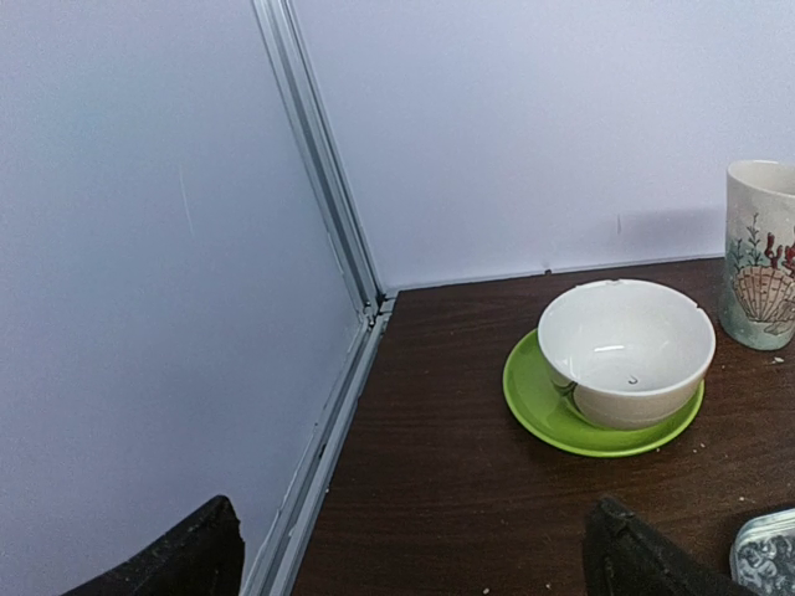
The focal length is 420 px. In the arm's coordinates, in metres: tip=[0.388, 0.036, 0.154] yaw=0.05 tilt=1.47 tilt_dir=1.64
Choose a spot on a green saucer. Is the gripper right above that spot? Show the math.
Green saucer: at (537, 406)
Where the gripper would land: below the image
Gap right in the image ≈ 0.061 m
Gap up in the image ≈ 0.153 m
Image right, in the arm's axes = (cos(yaw), sin(yaw)) = (cos(0.05), sin(0.05)) = (0.999, 0.050)
Image up, in the arm's axes = (-sin(yaw), cos(yaw)) = (-0.050, 0.999)
Move = gap right × image right + gap up × image up = 0.061 × (0.999, 0.050) + 0.153 × (-0.050, 0.999) = (0.053, 0.156) m
Goal = tip + move = (0.388, 0.036) + (0.053, 0.156) = (0.441, 0.192) m
Distance to move = √(0.053² + 0.156²) = 0.165 m
Lined up (within 0.02 m)? 0.165 ≥ 0.02, so no
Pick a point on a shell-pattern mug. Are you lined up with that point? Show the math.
Shell-pattern mug: at (758, 297)
Where the gripper would land: below the image
Gap right in the image ≈ 0.254 m
Gap up in the image ≈ 0.163 m
Image right, in the arm's axes = (cos(yaw), sin(yaw)) = (cos(0.05), sin(0.05)) = (0.999, 0.050)
Image up, in the arm's axes = (-sin(yaw), cos(yaw)) = (-0.050, 0.999)
Move = gap right × image right + gap up × image up = 0.254 × (0.999, 0.050) + 0.163 × (-0.050, 0.999) = (0.246, 0.176) m
Goal = tip + move = (0.388, 0.036) + (0.246, 0.176) = (0.634, 0.212) m
Distance to move = √(0.246² + 0.176²) = 0.302 m
Lined up (within 0.02 m)? 0.302 ≥ 0.02, so no
